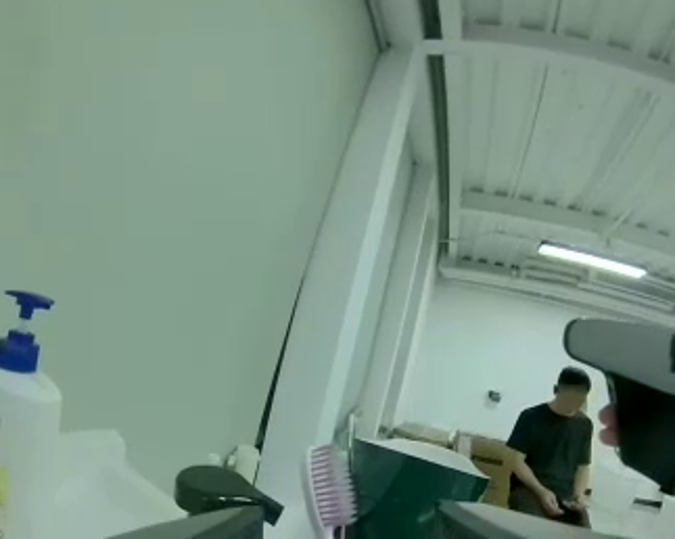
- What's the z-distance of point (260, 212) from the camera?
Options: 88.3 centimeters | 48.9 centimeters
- 88.3 centimeters
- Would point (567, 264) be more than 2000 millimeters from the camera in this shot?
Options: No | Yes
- Yes
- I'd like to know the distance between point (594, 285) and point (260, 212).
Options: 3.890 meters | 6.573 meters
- 3.890 meters
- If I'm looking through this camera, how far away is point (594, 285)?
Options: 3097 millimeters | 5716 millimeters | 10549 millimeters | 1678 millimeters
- 3097 millimeters
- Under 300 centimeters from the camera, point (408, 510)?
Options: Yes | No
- Yes
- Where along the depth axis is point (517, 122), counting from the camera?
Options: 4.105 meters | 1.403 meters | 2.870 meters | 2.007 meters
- 2.007 meters
